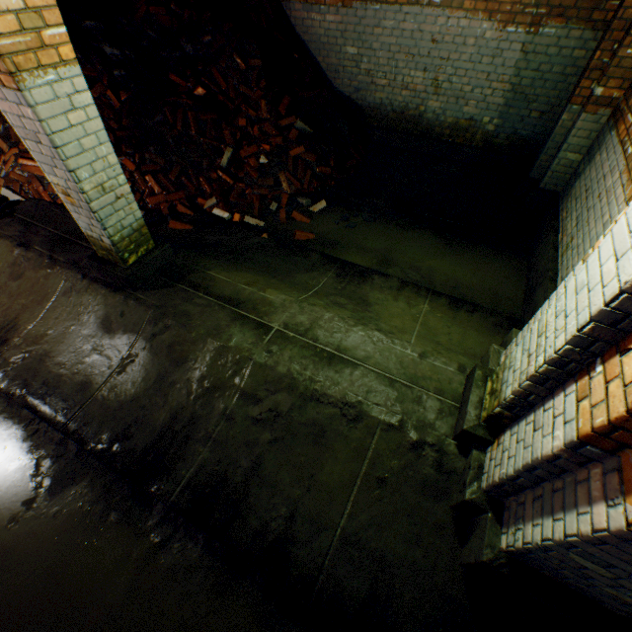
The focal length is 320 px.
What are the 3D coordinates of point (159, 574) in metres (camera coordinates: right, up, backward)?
(-1.13, -1.87, -2.29)

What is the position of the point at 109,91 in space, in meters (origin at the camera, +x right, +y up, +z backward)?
(-3.44, 3.74, -5.26)

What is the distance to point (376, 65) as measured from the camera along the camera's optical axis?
529 cm

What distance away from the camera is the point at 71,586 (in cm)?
224

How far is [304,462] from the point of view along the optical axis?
258 cm

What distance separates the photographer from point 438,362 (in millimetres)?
2912

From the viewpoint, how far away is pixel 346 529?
2.34 meters

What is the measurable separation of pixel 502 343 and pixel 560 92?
404 centimetres

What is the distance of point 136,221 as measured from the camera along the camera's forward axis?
127 inches

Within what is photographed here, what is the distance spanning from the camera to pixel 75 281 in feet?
11.7

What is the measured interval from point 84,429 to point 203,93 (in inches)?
207

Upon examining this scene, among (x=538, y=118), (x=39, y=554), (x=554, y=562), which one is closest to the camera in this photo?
(x=554, y=562)

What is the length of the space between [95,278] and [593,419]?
433cm

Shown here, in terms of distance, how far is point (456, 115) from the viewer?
5.25 m

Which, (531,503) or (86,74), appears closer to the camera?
(531,503)

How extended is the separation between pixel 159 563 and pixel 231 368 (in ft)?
4.95

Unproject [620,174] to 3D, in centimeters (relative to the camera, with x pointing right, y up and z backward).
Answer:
(291, 135, -302)

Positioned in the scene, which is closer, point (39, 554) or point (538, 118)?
point (39, 554)

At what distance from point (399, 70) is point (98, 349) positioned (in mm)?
5994

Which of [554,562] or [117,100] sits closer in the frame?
[554,562]

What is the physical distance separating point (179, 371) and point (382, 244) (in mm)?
3345

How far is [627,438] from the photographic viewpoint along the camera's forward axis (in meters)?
1.24

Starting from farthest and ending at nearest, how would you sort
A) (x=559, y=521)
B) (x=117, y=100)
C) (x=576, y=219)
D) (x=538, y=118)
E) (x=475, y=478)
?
(x=117, y=100), (x=538, y=118), (x=576, y=219), (x=475, y=478), (x=559, y=521)
